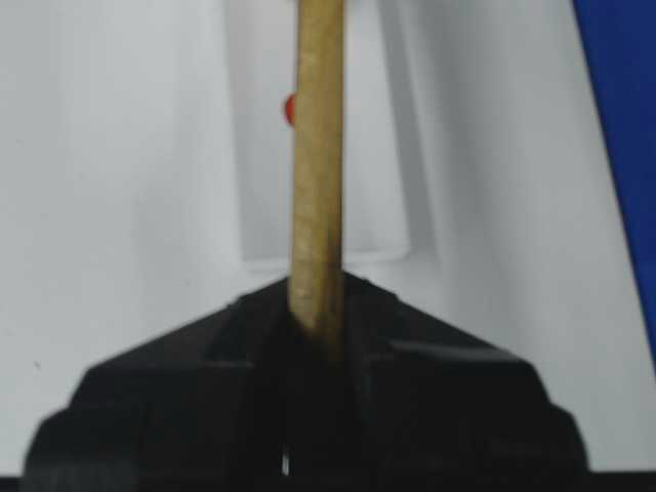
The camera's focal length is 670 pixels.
The z-distance from the camera to the spot at 393,110 is 10.0in.
Checking the spot at 407,117 against the flat handle located at 319,154, the farther from the camera turns out to be the spot at 407,117.
The spot at 609,219 is at a depth of 10.0in.
The spot at 359,23 has a depth from the camera of 10.1in.
